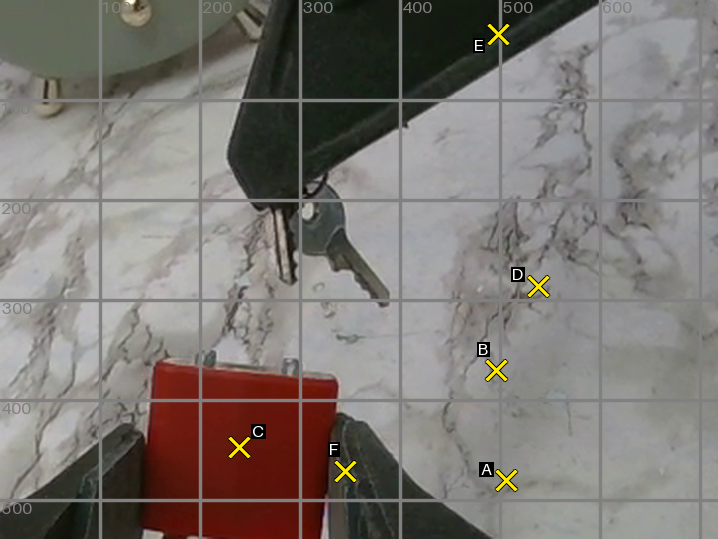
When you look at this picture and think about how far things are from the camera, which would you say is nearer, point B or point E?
Point E.
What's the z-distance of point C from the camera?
131 millimeters.
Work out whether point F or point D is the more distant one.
Point D.
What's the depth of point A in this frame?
256 millimeters.
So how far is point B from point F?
187 millimeters.
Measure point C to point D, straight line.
215 millimeters.
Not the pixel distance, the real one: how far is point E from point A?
165 millimeters.
